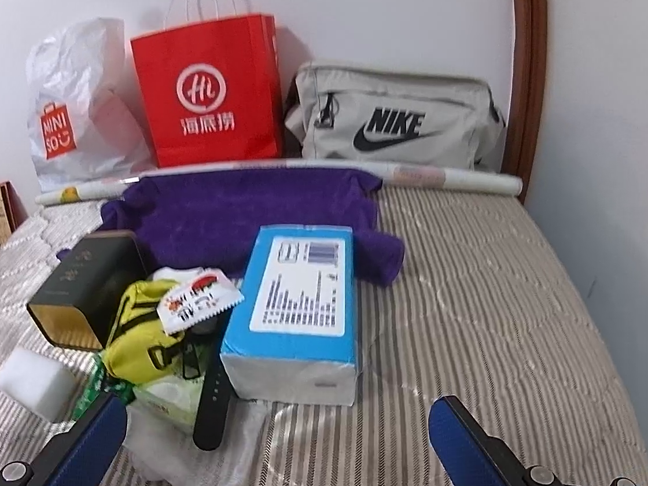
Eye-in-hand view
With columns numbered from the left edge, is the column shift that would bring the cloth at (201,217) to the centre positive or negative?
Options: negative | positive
positive
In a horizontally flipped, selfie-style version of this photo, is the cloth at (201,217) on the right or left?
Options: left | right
right
